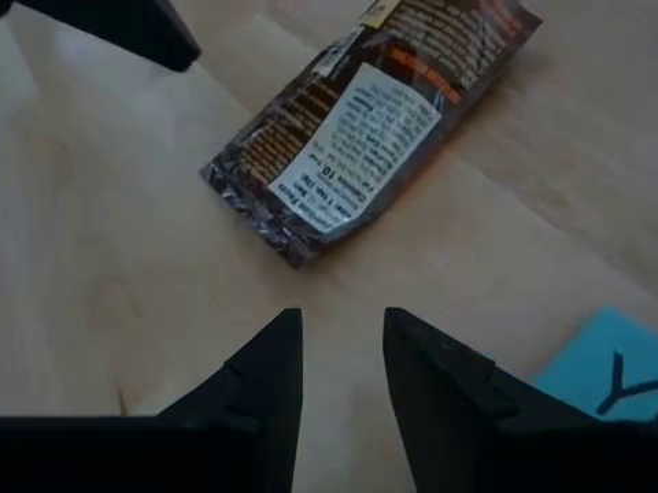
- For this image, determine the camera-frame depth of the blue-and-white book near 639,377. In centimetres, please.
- 11.2 centimeters
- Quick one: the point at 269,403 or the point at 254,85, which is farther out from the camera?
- the point at 254,85
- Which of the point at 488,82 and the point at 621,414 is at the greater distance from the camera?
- the point at 488,82
